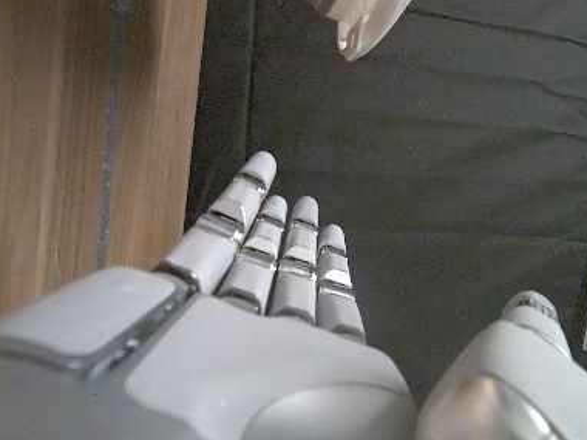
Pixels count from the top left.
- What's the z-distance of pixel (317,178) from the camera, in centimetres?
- Roughly 64.5cm.
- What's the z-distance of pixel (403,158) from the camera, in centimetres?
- Roughly 64.1cm.
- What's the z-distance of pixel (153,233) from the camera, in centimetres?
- Roughly 50.8cm.
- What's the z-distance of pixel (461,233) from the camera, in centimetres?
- Roughly 65.7cm.
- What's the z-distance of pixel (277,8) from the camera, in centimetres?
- Roughly 61.5cm.
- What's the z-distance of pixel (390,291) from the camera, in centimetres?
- Roughly 66.9cm.
